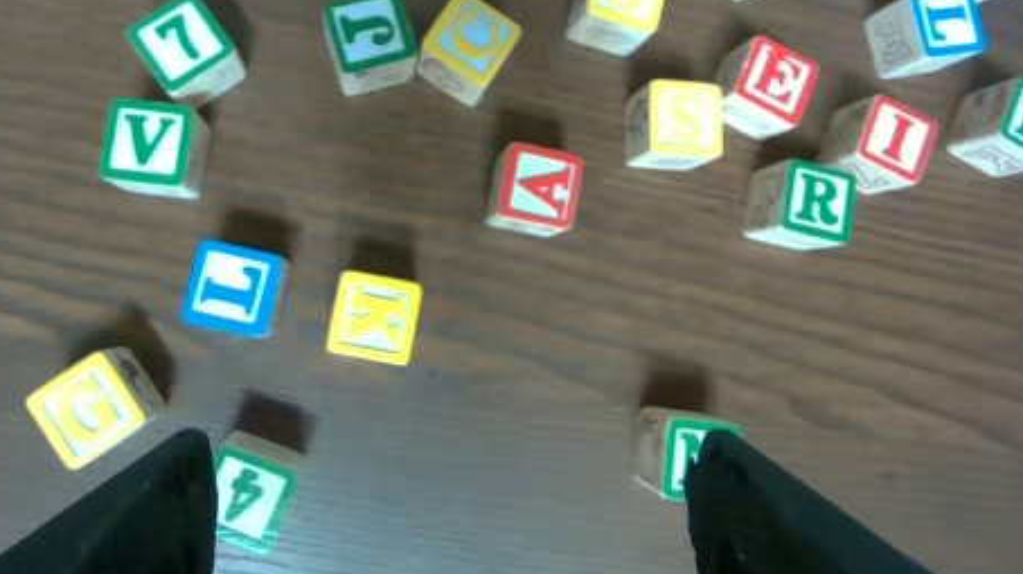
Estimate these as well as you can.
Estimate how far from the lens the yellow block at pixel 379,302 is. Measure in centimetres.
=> 27 cm
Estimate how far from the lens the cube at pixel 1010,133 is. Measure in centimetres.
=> 31 cm
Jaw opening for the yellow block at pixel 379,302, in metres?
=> 0.03 m
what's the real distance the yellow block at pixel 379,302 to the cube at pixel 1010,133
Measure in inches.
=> 11 in
